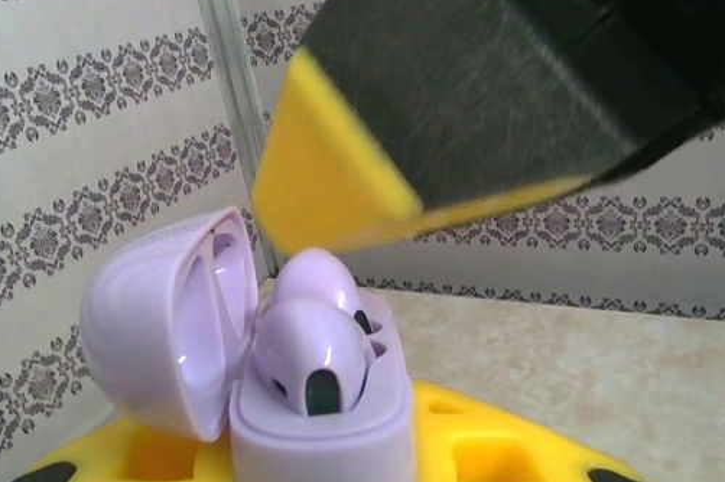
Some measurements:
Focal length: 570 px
* **the lid at (x=168, y=313) depth value (cm):** 6
* **the earbud at (x=312, y=352) distance from lens (cm):** 6
